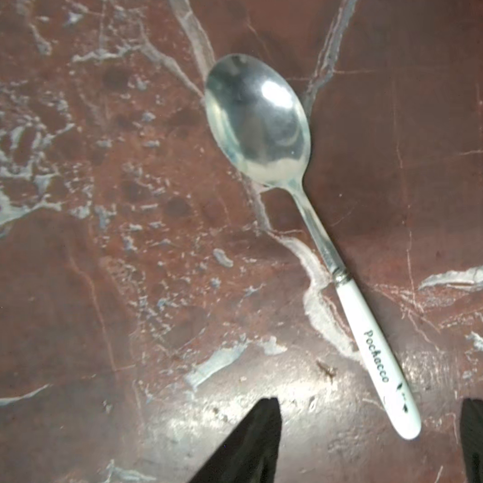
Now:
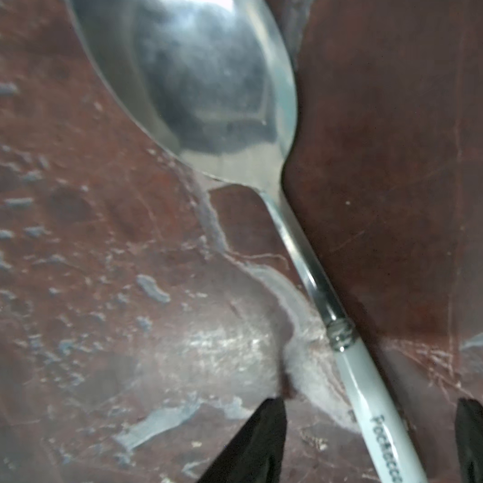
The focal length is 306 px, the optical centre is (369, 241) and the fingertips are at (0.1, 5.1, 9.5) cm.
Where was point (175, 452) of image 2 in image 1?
[227, 387]
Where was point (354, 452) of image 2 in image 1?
[356, 377]
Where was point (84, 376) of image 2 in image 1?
[171, 326]
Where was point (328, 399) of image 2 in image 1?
[335, 333]
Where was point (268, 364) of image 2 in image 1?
[295, 308]
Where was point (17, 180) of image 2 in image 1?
[150, 194]
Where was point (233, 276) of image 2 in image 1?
[273, 246]
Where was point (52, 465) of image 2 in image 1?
[138, 405]
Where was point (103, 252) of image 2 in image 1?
[194, 235]
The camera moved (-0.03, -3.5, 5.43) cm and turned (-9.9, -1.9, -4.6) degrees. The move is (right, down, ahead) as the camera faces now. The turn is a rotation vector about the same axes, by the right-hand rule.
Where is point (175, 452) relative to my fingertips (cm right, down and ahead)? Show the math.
In image 1: (227, 387)
Lens distortion: small
Without the rotation = (227, 387) rotated by (9.9, 1.9, 4.6) degrees = (239, 315)
Parallax in y = 315 - 452 = -137 px
Pixels from centre = 315 - 241 = 74 px
Depth = (focal length * move down - pixels from centre * move ahead) / parallax = (306 * (-3.5) - 74 * 5.43) / (-137) = (-1071 - 401.82) / (-137) = -1472.82 / (-137) = 10.8 cm
Right of the camera ~ -6.9 cm
Down from the camera ~ 7.0 cm
From the fingertips = (right, down, depth) - fingertips = (-6.9, 7.0, 10.8) - (0.1, 5.1, 9.5) = (-7.0, 1.9, 1.3) cm
If I closed now, would that point be between the fingertips? no
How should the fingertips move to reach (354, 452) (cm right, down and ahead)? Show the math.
In image 1: (356, 377)
Lens distortion: small
Without the rotation = (356, 377) rotated by (9.9, 1.9, 4.6) degrees = (358, 317)
Parallax in y = 317 - 452 = -135 px
Pixels from centre = 317 - 241 = 76 px
Depth = (focal length * move down - pixels from centre * move ahead) / parallax = (306 * (-3.5) - 76 * 5.43) / (-135) = (-1071 - 412.68) / (-135) = -1483.68 / (-135) = 11.0 cm
Right of the camera ~ -0.5 cm
Down from the camera ~ 7.1 cm
From the fingertips = (right, down, depth) - fingertips = (-0.5, 7.1, 11.0) - (0.1, 5.1, 9.5) = (-0.6, 2.0, 1.5) cm
If I closed now, would that point be between the fingertips? no
